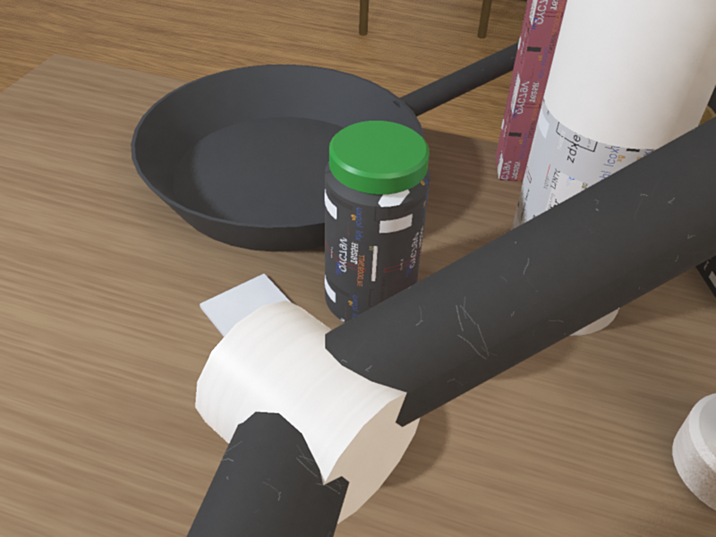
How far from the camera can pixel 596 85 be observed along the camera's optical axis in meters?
0.36

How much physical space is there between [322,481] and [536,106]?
436 mm

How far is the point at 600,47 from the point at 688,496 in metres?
0.26

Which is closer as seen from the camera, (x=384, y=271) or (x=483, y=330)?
(x=483, y=330)

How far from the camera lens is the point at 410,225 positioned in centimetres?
42.1

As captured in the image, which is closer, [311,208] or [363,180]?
[363,180]

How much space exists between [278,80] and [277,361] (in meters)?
0.49

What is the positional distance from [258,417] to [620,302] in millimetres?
121

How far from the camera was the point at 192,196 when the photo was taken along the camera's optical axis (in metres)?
0.58

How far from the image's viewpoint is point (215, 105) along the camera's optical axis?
0.65 metres

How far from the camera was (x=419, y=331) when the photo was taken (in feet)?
0.71

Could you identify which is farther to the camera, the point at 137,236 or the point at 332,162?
the point at 137,236

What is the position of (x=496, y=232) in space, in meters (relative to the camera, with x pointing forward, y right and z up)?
(0.563, 0.112, 0.029)

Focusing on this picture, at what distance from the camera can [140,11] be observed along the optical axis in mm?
2276

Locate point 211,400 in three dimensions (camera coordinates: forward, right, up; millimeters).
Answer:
(227, -48, -43)

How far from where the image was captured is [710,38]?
0.34m

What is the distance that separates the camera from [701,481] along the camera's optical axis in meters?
0.39
